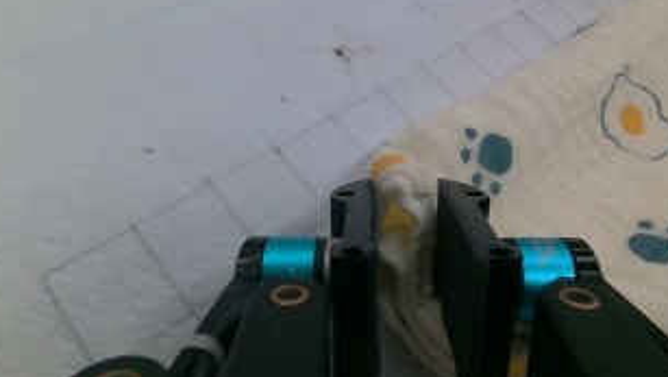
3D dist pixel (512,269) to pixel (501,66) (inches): 4
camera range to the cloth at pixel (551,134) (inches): 5
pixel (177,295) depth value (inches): 4
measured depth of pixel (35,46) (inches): 5
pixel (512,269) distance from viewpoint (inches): 3
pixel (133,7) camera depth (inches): 6
